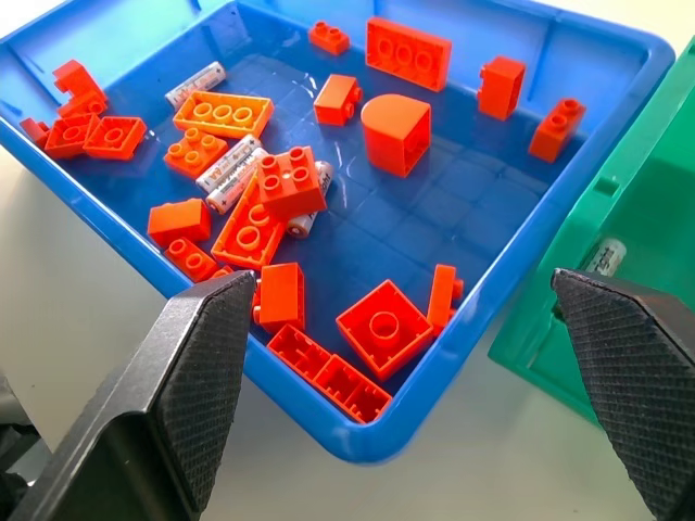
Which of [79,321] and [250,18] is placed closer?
[79,321]

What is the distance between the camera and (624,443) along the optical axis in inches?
2.94

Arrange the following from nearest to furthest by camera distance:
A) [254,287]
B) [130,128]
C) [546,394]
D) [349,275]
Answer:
[254,287], [546,394], [349,275], [130,128]

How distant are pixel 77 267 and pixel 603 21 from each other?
297 millimetres

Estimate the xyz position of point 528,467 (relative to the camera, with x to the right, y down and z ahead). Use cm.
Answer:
(6.8, 7.6, 15.6)

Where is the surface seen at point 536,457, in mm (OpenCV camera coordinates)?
(72, 73, 157)

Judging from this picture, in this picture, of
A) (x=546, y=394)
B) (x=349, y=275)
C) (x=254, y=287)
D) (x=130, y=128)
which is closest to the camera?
(x=254, y=287)

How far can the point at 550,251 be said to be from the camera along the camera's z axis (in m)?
0.149

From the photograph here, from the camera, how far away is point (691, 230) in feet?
0.623

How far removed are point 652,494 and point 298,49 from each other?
326 millimetres

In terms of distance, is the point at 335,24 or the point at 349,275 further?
the point at 335,24

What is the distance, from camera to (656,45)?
191 millimetres

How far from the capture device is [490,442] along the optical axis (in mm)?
159

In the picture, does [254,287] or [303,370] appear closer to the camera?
[254,287]

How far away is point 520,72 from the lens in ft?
0.738

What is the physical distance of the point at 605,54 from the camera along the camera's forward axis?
20.4cm

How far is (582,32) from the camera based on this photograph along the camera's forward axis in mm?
203

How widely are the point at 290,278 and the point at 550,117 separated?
0.518 feet

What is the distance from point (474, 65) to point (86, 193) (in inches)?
8.81

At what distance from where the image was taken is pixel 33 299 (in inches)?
9.33

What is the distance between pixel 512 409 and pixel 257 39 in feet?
1.017

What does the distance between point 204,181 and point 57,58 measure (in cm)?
15.5

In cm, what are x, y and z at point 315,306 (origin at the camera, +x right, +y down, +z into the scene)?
(-1.3, 2.2, 20.6)
